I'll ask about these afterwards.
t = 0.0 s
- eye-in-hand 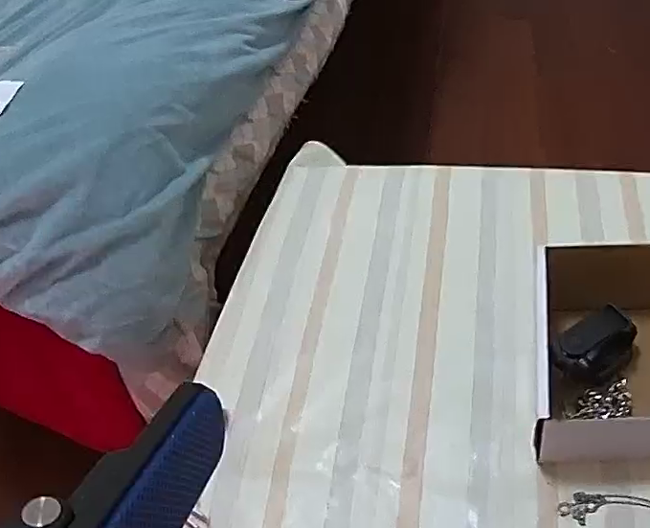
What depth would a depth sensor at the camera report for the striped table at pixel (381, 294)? approx. 450 millimeters
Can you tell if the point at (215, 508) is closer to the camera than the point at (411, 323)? yes
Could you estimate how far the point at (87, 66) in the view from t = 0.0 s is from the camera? approx. 495 millimeters
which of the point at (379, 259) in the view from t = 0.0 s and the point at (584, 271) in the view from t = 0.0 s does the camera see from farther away the point at (379, 259) in the view from t = 0.0 s
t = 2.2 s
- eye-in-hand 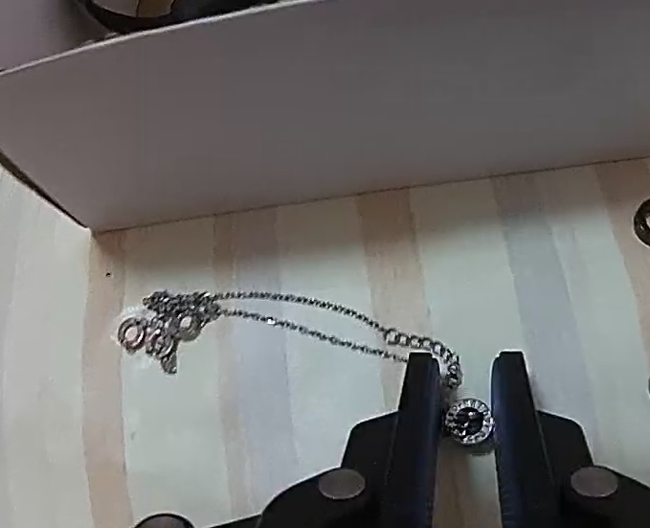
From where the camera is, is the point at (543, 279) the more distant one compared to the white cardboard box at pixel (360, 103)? yes
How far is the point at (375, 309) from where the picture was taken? approx. 143 millimeters
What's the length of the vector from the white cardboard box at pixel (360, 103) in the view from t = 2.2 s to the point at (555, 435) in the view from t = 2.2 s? approx. 73 millimeters
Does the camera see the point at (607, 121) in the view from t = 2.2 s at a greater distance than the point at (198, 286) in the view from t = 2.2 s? no
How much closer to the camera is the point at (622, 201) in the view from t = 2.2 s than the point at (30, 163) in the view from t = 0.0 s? 293 millimeters
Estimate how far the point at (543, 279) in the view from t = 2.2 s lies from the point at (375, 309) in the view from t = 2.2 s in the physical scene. approx. 42 millimeters
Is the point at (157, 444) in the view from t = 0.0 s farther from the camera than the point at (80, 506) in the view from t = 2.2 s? no
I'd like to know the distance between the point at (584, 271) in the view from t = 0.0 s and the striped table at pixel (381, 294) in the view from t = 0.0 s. approx. 156 millimeters
